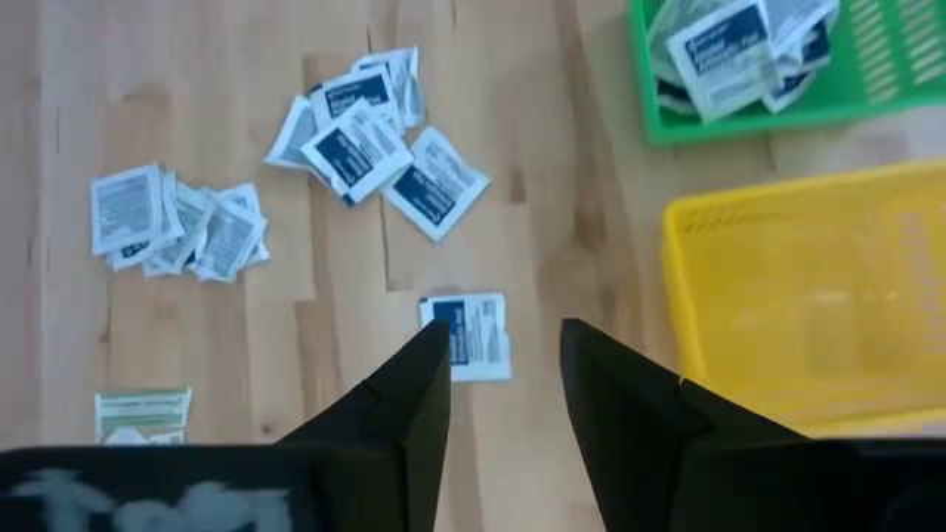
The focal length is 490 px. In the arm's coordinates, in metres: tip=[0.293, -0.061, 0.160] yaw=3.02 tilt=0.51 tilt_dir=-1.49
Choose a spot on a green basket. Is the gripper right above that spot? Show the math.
Green basket: at (881, 79)
Going straight down, the gripper lands at: (520, 339)
Gap right in the image ≈ 0.199 m
Gap up in the image ≈ 0.142 m
Image right, in the arm's axes = (cos(yaw), sin(yaw)) = (cos(3.02), sin(3.02)) = (-0.993, 0.121)
Image up, in the arm's axes = (-sin(yaw), cos(yaw)) = (-0.121, -0.993)
Move = gap right · image right + gap up · image up = 0.199 · (-0.993, 0.121) + 0.142 · (-0.121, -0.993) = (-0.215, -0.117) m
Goal = tip + move = (0.293, -0.061) + (-0.215, -0.117) = (0.078, -0.178) m
Distance to move = √((-0.215)² + (-0.117)²) = 0.245 m
Lined up (within 0.02 m)? 0.245 ≥ 0.02, so no
